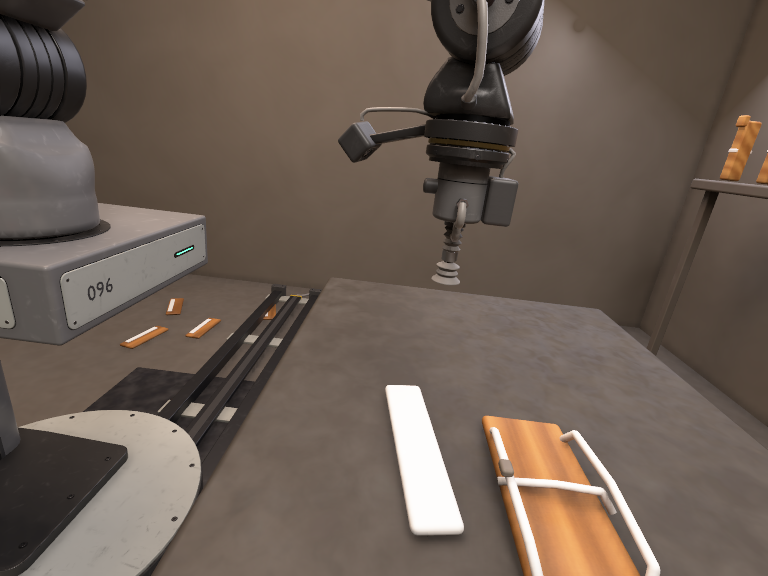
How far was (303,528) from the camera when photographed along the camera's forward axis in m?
0.311

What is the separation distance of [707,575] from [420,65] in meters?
1.989

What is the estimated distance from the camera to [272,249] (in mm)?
2179

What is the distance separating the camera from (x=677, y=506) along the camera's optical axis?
1.223 ft

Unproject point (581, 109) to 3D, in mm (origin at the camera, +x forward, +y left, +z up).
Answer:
(1864, -937, 846)

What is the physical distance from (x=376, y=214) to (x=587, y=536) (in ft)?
6.142

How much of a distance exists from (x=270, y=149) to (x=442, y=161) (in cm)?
192.1

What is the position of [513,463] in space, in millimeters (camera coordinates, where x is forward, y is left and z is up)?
(386, -127, -172)

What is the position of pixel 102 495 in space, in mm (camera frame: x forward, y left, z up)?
(612, 438, -323)

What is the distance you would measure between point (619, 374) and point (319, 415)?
0.465 metres

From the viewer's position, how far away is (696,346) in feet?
5.881

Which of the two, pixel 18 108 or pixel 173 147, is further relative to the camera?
pixel 173 147

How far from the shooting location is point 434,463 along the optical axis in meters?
0.376

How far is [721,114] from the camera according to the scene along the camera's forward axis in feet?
5.932

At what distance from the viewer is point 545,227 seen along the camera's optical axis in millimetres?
2057

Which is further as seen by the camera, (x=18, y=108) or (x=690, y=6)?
(x=690, y=6)

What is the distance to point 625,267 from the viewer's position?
210.5cm

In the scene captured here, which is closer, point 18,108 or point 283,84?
point 18,108

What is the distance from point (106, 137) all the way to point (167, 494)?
208.9cm

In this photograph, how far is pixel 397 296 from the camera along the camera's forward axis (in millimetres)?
820

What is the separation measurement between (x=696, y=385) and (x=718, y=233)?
2.229 feet
